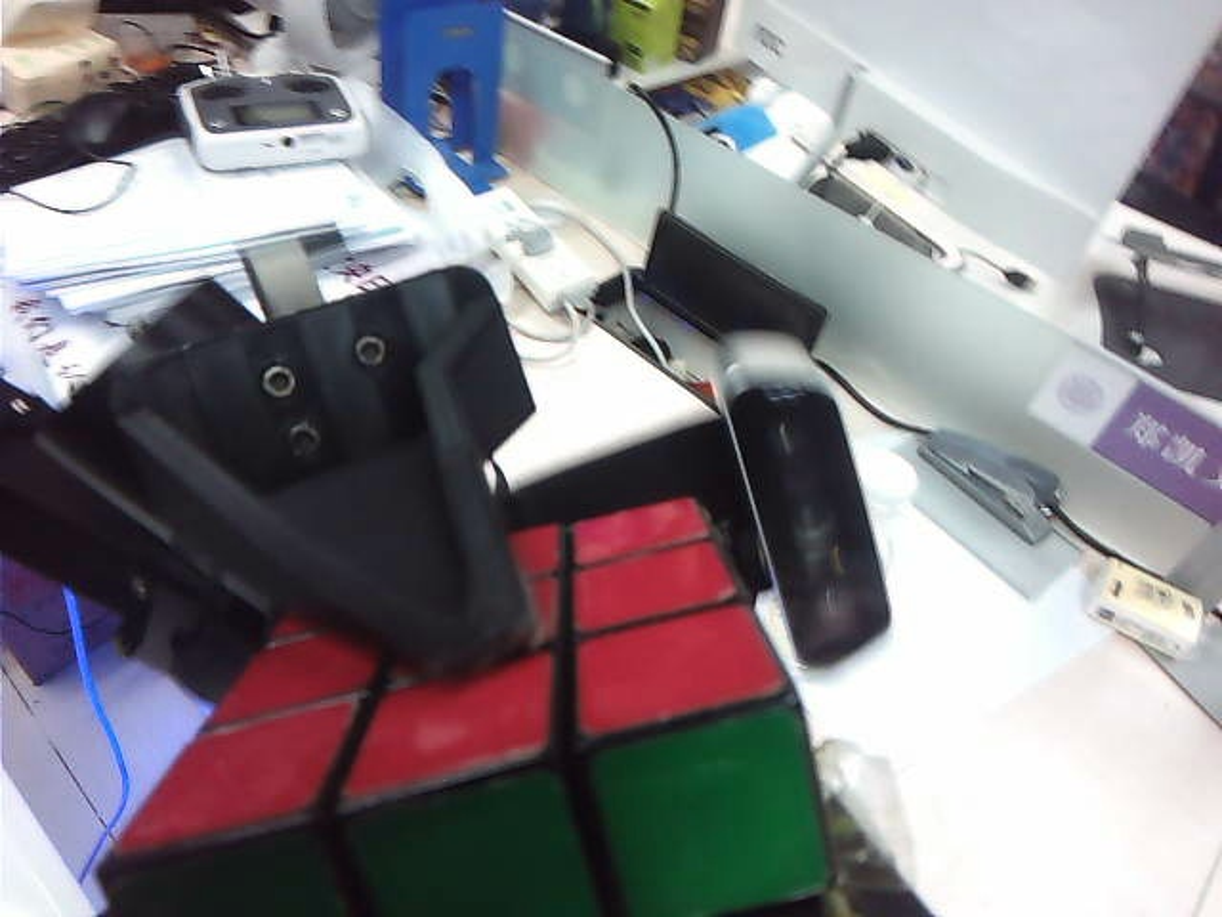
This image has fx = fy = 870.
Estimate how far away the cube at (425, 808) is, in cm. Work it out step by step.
Actual size ≈ 1.8 cm
Opposite edges: (342, 823), (563, 784)
Size in the image = sqrt((563 - 342)^2 + (823 - 784)^2) = 224 px
Distance = focal length * actual size / size in the image = 870 * 1.8 / 224 = 7.0 cm
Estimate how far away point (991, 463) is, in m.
0.796
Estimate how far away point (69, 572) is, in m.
0.272
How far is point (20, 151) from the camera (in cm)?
87.9
